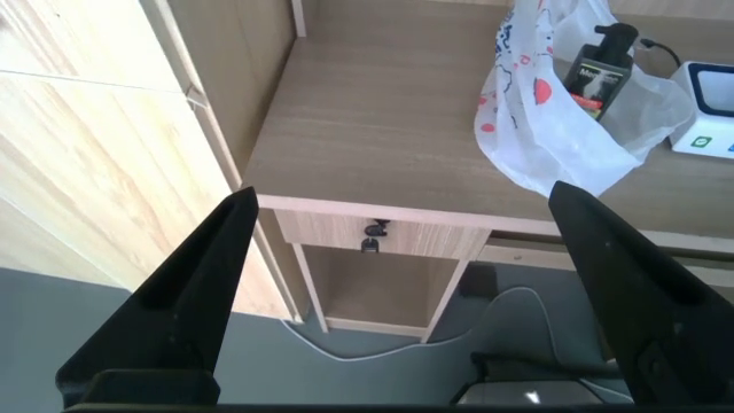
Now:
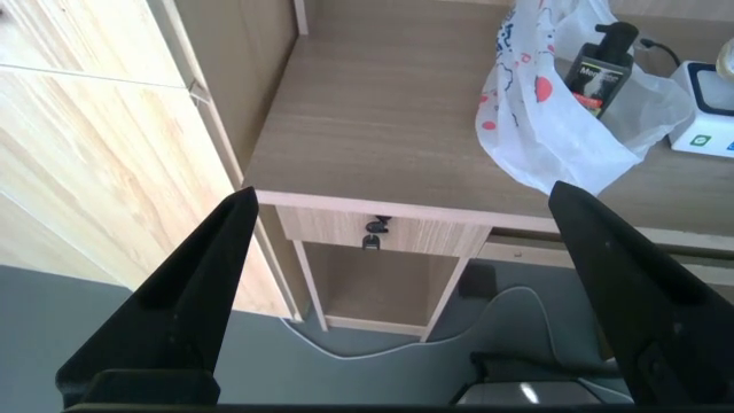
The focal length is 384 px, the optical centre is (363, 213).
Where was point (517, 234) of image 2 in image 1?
[517, 237]
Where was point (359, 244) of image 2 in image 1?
[358, 247]
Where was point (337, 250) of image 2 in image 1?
[336, 253]
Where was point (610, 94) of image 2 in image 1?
[610, 96]
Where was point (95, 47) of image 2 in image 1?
[91, 52]
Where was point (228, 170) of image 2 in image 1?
[226, 174]
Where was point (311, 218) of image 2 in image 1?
[310, 222]
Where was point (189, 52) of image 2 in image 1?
[185, 56]
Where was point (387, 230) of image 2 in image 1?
[385, 233]
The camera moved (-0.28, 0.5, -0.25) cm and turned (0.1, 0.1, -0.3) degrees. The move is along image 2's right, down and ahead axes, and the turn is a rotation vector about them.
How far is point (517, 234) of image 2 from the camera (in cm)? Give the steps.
In image 1: (517, 237)
Lens distortion: small
Corrected for the turn = (517, 237) rotated by (-0.1, -0.1, 0.3) degrees = (516, 238)
Disparity in y = 238 - 234 = 4 px, too small to triangulate
Depth ≈ 52.9 cm
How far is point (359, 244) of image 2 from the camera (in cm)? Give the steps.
In image 1: (358, 247)
Lens distortion: small
Corrected for the turn = (358, 247) rotated by (-0.1, -0.1, 0.3) degrees = (357, 248)
Disparity in y = 248 - 244 = 4 px, too small to triangulate
Depth ≈ 55.2 cm
